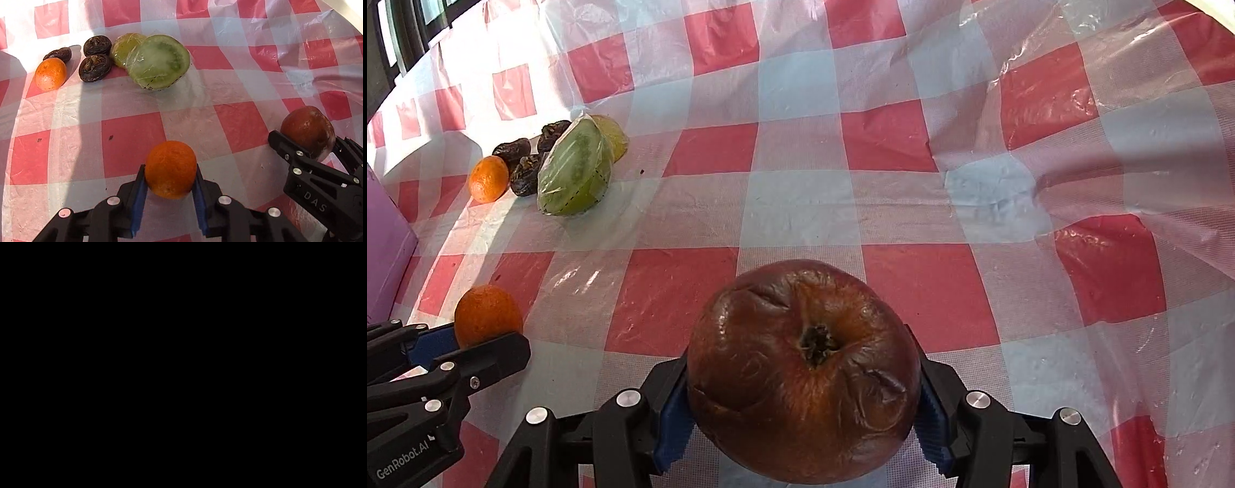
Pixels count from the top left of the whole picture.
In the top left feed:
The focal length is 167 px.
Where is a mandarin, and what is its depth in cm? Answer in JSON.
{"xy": [170, 169], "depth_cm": 9.6}
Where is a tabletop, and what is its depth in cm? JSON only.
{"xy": [238, 80], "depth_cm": 19.6}
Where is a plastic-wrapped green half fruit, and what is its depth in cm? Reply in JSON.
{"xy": [158, 62], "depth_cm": 14.9}
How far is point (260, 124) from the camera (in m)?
0.165
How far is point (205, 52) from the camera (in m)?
0.217
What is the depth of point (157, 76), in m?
0.150
